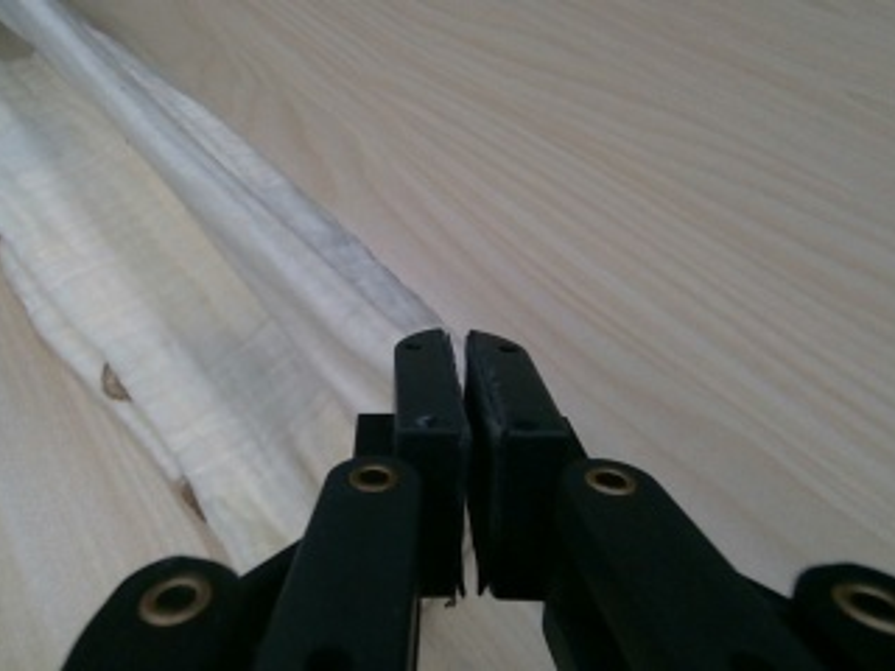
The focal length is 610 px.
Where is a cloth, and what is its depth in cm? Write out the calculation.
Pixel: (213, 306)
Edge pixels: (58, 351), (276, 170)
Size in the image = sqrt((276 - 58)^2 + (351 - 170)^2) = 283 px
Real size: about 9.4 cm
Depth = focal length * real size / size in the image = 610 * 9.4 / 283 = 20.3 cm
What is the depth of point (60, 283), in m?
0.20
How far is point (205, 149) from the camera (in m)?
0.22
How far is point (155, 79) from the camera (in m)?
0.26
